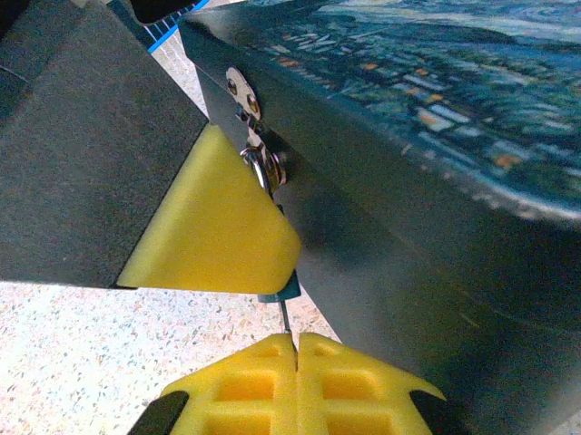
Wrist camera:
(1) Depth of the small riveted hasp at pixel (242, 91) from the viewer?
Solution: approximately 9.7 centimetres
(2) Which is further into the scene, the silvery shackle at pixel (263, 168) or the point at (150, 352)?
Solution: the point at (150, 352)
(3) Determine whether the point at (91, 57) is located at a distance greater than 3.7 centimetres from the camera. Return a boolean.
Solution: true
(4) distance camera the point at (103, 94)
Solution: approximately 6.5 centimetres
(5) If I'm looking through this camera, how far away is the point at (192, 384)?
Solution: approximately 6.6 centimetres
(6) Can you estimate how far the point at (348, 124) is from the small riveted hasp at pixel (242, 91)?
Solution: approximately 4.6 centimetres
